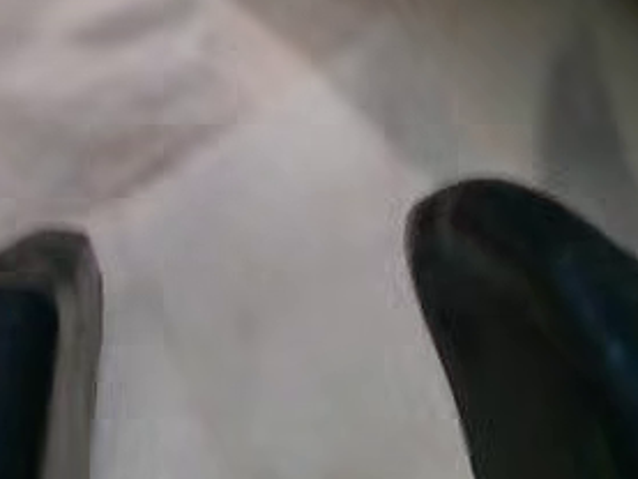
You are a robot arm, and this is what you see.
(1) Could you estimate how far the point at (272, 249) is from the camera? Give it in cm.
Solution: About 65.3 cm from the camera.
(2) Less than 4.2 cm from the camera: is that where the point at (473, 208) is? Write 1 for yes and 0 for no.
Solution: 0
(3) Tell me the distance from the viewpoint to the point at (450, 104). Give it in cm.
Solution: The camera is 73.1 cm from the point at (450, 104).
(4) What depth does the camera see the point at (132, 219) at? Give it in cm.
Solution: 63.5 cm, roughly.
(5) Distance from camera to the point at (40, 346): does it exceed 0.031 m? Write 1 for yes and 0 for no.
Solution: 1
